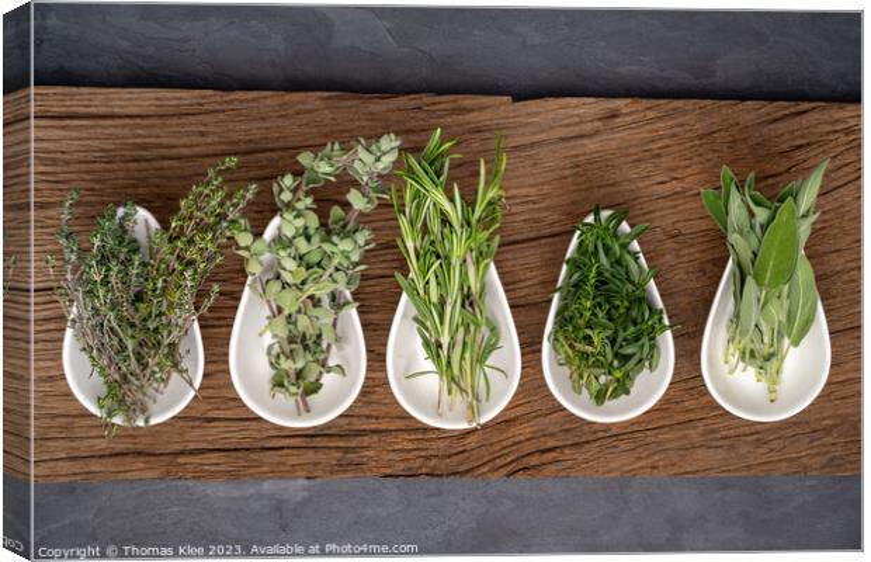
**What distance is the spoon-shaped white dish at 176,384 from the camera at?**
About 58.0 centimetres from the camera.

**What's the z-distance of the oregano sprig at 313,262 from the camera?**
That's 55.7 centimetres.

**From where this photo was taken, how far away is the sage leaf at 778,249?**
It's 55.8 centimetres away.

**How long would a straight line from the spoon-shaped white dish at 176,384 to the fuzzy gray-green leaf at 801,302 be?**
They're about 29.4 centimetres apart.

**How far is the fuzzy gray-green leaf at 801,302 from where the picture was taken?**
Looks like 57.3 centimetres.

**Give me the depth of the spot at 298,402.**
57.9 centimetres or so.

